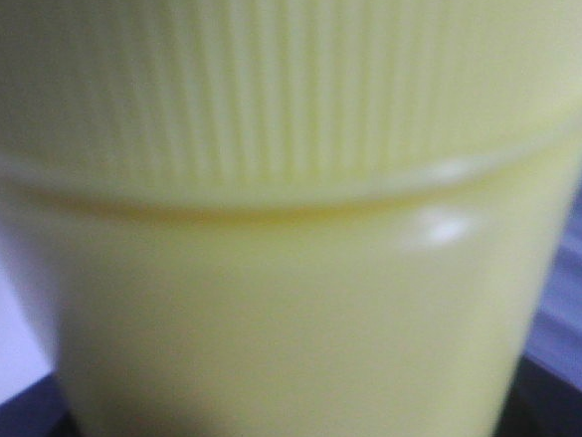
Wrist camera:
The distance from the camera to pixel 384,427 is 8 cm.
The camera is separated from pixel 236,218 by 8 cm.
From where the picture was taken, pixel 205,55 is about 8 cm away.
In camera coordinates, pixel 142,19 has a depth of 7 cm.
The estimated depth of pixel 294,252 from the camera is 7 cm.
